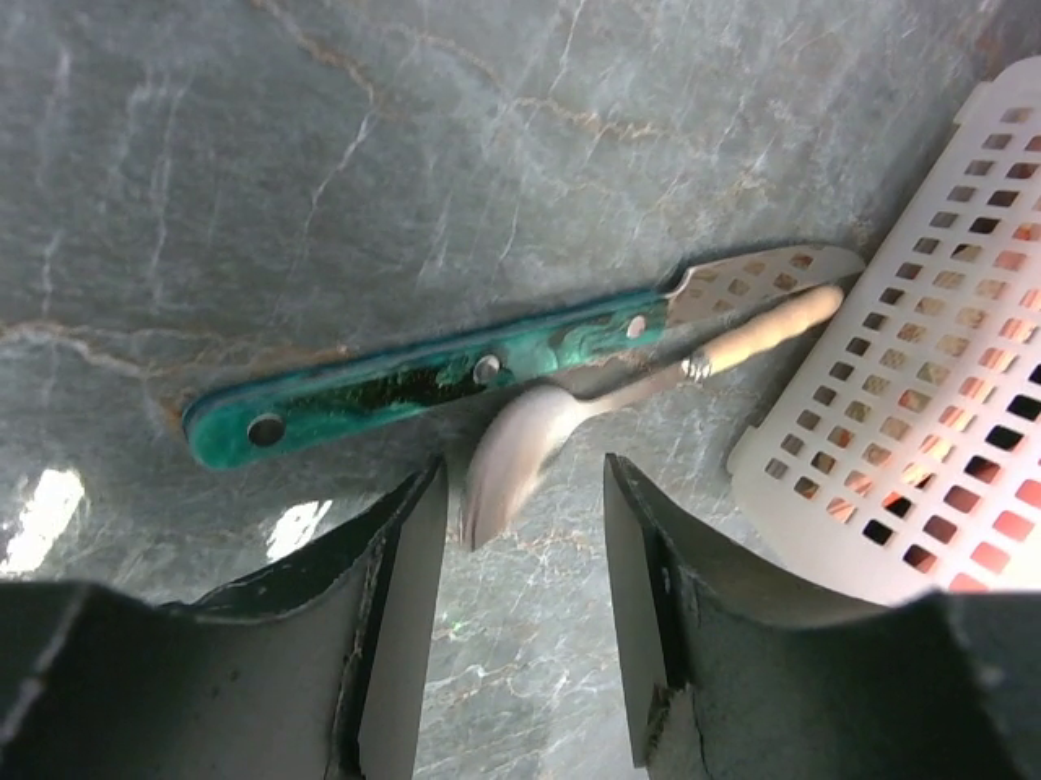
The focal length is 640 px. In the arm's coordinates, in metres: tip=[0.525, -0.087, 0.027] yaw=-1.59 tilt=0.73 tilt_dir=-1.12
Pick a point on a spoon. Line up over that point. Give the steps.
Spoon: at (519, 465)
Where the gripper would land: (514, 465)
Gap right in the picture ~ 0.001 m
Gap up in the picture ~ -0.001 m
Picture right, in the arm's axes = (cos(yaw), sin(yaw)) = (cos(-1.59), sin(-1.59)) = (-0.019, -1.000)
Picture up, in the arm's axes = (-sin(yaw), cos(yaw)) = (1.000, -0.019)
Move = gap right * picture right + gap up * picture up = 0.001 * (-0.019, -1.000) + (-0.001) * (1.000, -0.019) = (-0.001, -0.001) m
Target = tip + move = (0.525, -0.087) + (-0.001, -0.001) = (0.524, -0.088) m
Length of the move = sqrt((-0.001)**2 + (-0.001)**2) = 0.001 m
Already lined up (within 0.02 m)? 0.001 < 0.02, so yes
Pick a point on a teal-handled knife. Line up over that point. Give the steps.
Teal-handled knife: at (423, 377)
Where the gripper would land: (514, 465)
Gap right in the picture ~ -0.019 m
Gap up in the picture ~ 0.029 m
Picture right, in the arm's axes = (cos(yaw), sin(yaw)) = (cos(-1.59), sin(-1.59)) = (-0.019, -1.000)
Picture up, in the arm's axes = (-sin(yaw), cos(yaw)) = (1.000, -0.019)
Move = gap right * picture right + gap up * picture up = -0.019 * (-0.019, -1.000) + 0.029 * (1.000, -0.019) = (0.029, 0.018) m
Target = tip + move = (0.525, -0.087) + (0.029, 0.018) = (0.554, -0.069) m
Length of the move = sqrt(0.029**2 + 0.018**2) = 0.034 m
Already lined up (within 0.02 m)? 0.034 >= 0.02, so no
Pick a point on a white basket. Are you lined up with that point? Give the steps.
White basket: at (911, 390)
Where the gripper would land: (514, 465)
Gap right in the picture ~ 0.130 m
Gap up in the picture ~ -0.015 m (as if seen from straight overhead; perspective puts the point's pixel above the landing spot)
Picture right, in the arm's axes = (cos(yaw), sin(yaw)) = (cos(-1.59), sin(-1.59)) = (-0.019, -1.000)
Picture up, in the arm's axes = (-sin(yaw), cos(yaw)) = (1.000, -0.019)
Move = gap right * picture right + gap up * picture up = 0.130 * (-0.019, -1.000) + (-0.015) * (1.000, -0.019) = (-0.017, -0.130) m
Target = tip + move = (0.525, -0.087) + (-0.017, -0.130) = (0.508, -0.217) m
Length of the move = sqrt((-0.017)**2 + (-0.130)**2) = 0.131 m
Lined up (within 0.02 m)? 0.131 >= 0.02, so no
